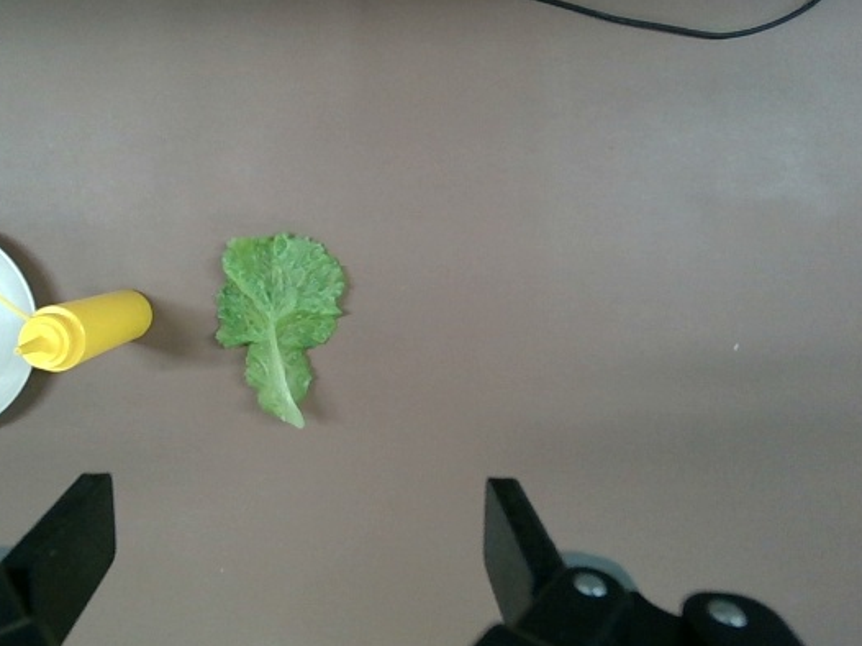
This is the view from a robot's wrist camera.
Find: distance between gripper tips and the lettuce @ (281, 317). Answer in inches.
The lettuce @ (281, 317) lies roughly 15.7 in from the fingertips.
